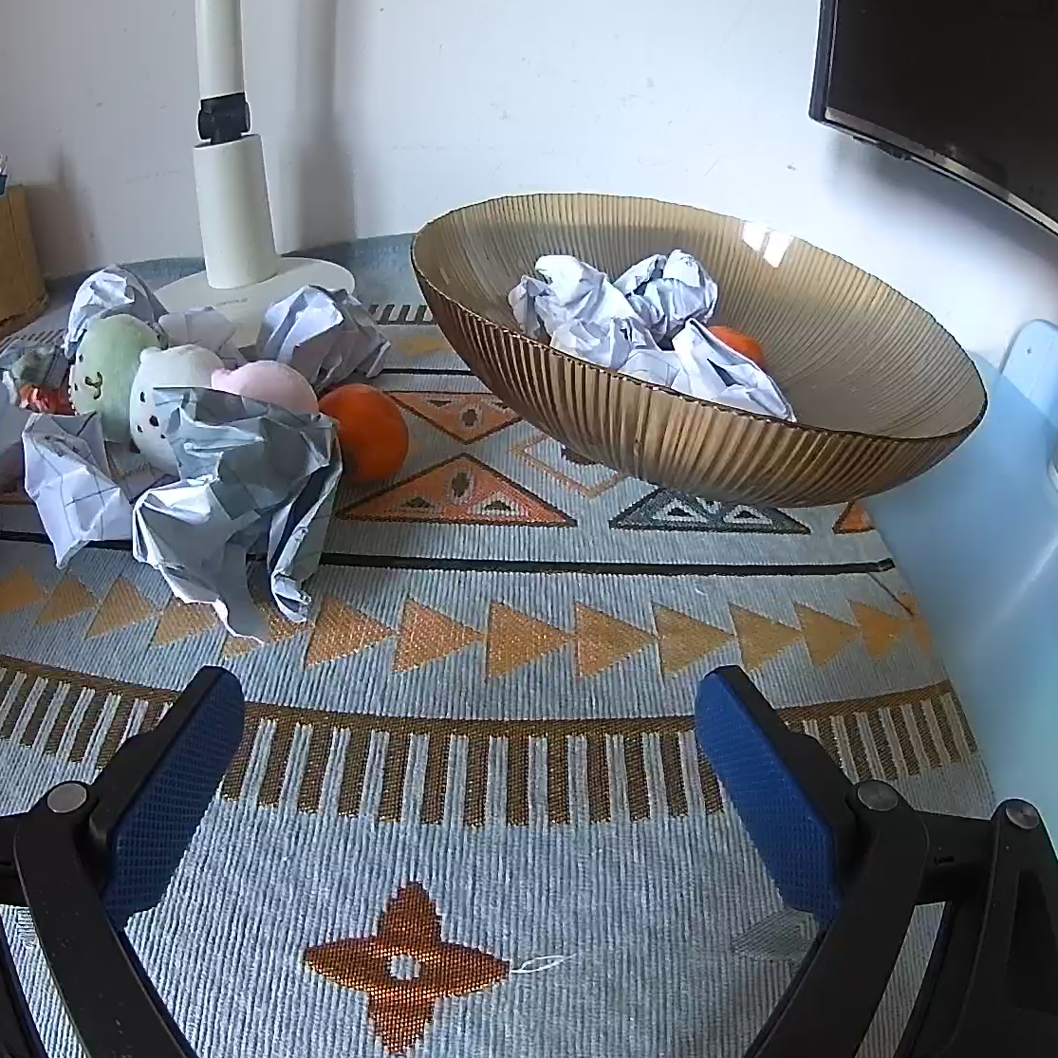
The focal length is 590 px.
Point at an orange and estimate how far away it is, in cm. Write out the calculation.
Pixel: (372, 430)
Edges: (351, 384), (385, 479)
Apparent size = sqrt((385 - 351)^2 + (479 - 384)^2) = 101 px
True size: about 3.8 cm
Distance from the camera = focal length * true size / apparent size = 590 * 3.8 / 101 = 22.2 cm
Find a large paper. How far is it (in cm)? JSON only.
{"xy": [261, 468], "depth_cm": 15.4}
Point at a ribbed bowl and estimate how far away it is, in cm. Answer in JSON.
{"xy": [883, 391], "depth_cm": 23.7}
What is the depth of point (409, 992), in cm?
9.7
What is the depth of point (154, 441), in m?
0.193
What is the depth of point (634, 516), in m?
0.215
